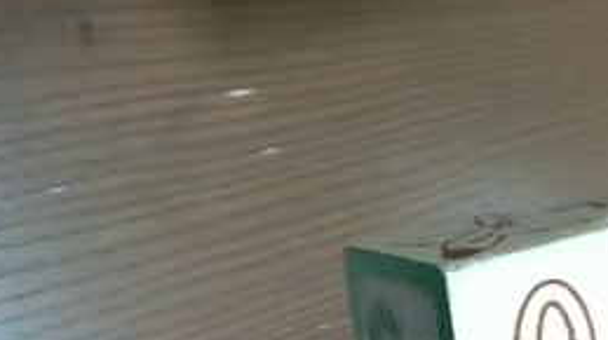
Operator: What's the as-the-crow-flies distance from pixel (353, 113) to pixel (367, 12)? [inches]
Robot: 1.0 inches
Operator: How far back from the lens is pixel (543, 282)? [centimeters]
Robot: 9.4 centimeters
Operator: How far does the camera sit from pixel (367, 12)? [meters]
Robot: 0.193 meters
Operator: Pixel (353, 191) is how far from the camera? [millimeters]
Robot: 209 millimeters
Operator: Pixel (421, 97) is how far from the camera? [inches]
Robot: 8.5 inches
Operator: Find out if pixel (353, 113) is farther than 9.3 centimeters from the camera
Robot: yes
